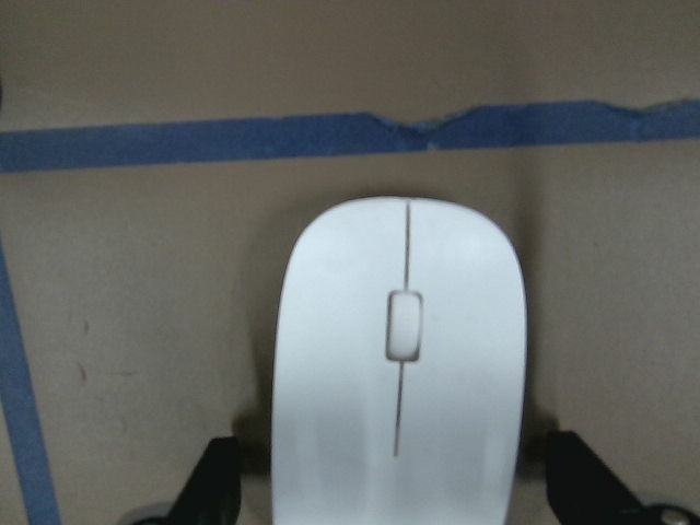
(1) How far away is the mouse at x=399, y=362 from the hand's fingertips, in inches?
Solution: 1.7
